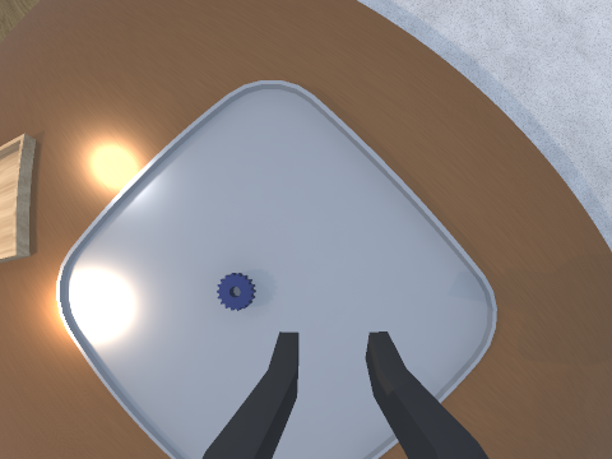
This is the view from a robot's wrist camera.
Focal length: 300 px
> Could you estimate how far the tray at x=304, y=263 is from the camera, in mm? Digits only.
196
> What distance separates the gear at x=228, y=291 from the camera, in mm? Digits only.
181
> Estimate the distance between the camera and pixel x=58, y=348. (in mm) Digits only.
185
> Could you estimate how far pixel x=518, y=21 is from the camera, in mm? Digits only.
297
> Give me the range from the camera to pixel x=607, y=180. (in mm) Digits only.
353
